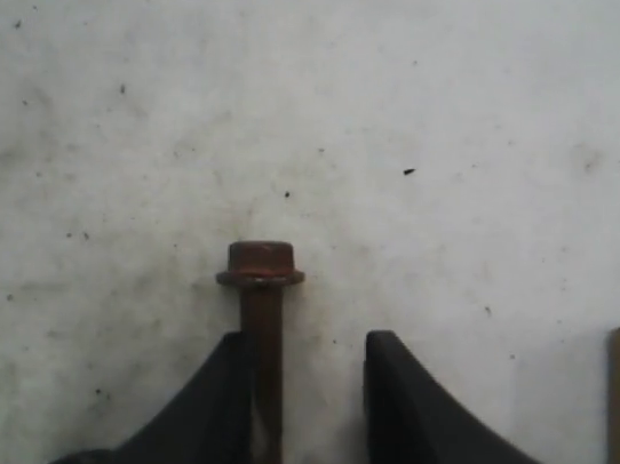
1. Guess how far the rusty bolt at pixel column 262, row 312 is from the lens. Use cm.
12.8 centimeters, roughly.
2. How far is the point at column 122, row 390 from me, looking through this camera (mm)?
I'd estimate 131 millimeters.
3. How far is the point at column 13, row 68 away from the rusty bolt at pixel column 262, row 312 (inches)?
Straight line: 3.2 inches.
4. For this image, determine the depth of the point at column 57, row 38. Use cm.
It's about 13.1 centimeters away.
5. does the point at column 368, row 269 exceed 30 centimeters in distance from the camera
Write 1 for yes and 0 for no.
0
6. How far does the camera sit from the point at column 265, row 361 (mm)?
Roughly 127 millimeters from the viewpoint.
